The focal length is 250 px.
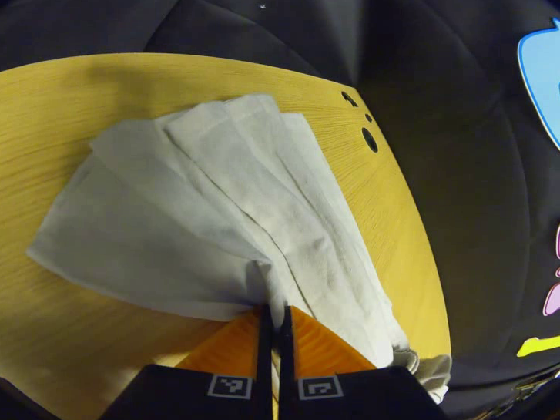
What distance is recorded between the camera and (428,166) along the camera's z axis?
0.472 m

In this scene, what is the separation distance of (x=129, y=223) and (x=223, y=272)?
5.8cm

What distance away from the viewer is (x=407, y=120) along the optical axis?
0.465m

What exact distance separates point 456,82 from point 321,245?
435mm

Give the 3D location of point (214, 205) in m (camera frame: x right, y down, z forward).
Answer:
(-0.038, -0.003, 0.141)

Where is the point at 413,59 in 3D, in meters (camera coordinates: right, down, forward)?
(0.272, -0.343, 0.357)

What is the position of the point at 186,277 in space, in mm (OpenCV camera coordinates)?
(-48, 40, 117)

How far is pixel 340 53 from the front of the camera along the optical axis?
439mm

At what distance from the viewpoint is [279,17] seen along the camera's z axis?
0.361 meters

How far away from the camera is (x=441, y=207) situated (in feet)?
1.560

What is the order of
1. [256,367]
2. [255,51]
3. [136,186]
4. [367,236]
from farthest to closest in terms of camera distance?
[255,51]
[367,236]
[136,186]
[256,367]

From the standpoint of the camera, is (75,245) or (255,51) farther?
(255,51)

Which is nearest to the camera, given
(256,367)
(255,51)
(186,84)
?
(256,367)

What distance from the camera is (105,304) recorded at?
0.291 ft

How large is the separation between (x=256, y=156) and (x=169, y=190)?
0.078 metres

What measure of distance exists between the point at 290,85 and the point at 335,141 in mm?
102

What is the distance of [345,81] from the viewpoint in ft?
1.670

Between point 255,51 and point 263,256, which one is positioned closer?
point 263,256

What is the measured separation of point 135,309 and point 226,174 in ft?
0.351

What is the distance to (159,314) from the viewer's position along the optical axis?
0.347ft

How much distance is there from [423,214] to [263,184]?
0.516 meters

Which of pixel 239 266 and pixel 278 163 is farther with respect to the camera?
pixel 278 163

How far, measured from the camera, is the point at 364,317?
197 millimetres
